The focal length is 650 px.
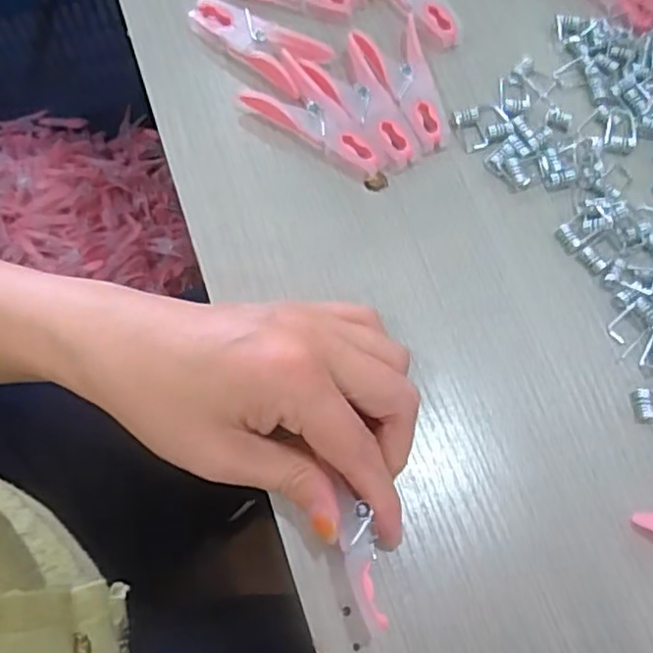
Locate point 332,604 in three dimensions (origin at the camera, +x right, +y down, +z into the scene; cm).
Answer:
(0.3, 10.9, 25.5)

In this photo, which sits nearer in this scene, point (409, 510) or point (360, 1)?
point (409, 510)

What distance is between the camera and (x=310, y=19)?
36.3 centimetres

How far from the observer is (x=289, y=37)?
348 mm

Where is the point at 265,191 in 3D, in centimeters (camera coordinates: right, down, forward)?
(-3.0, -6.7, 32.6)

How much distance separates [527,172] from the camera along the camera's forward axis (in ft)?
1.072

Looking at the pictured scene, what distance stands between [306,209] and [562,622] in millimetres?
213

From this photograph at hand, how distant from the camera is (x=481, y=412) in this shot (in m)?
0.283

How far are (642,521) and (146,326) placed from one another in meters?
0.215

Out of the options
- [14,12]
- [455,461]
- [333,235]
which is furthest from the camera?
[14,12]

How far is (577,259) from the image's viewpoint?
31.4cm

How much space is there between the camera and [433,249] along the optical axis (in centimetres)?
31.7

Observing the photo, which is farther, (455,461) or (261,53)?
(261,53)

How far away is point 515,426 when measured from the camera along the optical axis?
0.927 feet

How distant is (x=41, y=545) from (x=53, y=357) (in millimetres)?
160

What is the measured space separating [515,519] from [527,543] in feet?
0.035

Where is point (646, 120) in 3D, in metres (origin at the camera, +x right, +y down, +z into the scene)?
(0.167, -0.107, 0.338)

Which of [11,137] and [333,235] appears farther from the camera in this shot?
[11,137]

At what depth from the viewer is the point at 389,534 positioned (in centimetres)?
25.2

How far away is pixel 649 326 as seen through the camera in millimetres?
296

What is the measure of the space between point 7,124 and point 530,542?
3.793ft

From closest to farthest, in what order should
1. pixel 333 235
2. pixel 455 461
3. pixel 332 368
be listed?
pixel 332 368
pixel 455 461
pixel 333 235

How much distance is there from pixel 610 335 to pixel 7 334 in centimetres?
25.7
